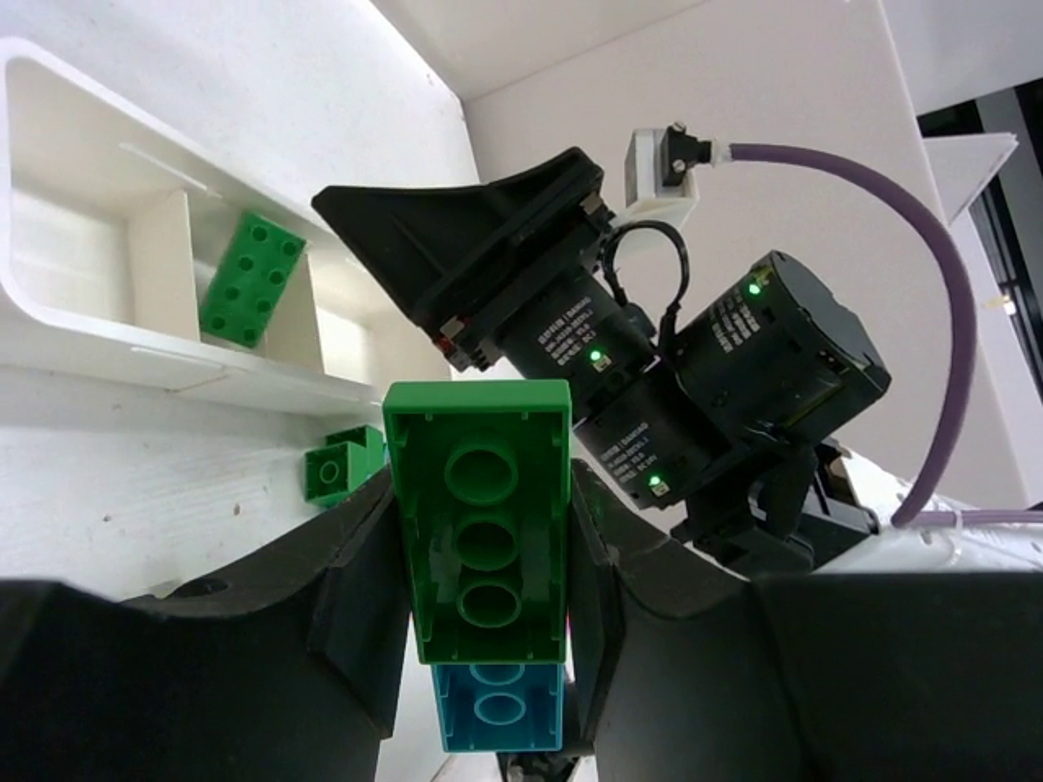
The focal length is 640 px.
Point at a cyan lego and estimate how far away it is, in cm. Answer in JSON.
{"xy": [501, 704], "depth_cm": 15.3}
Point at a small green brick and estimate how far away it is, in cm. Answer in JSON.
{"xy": [343, 468], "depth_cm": 37.3}
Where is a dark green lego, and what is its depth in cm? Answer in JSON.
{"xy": [481, 546], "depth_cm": 12.5}
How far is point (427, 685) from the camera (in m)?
0.447
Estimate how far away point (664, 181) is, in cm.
29.5
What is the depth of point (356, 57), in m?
0.599
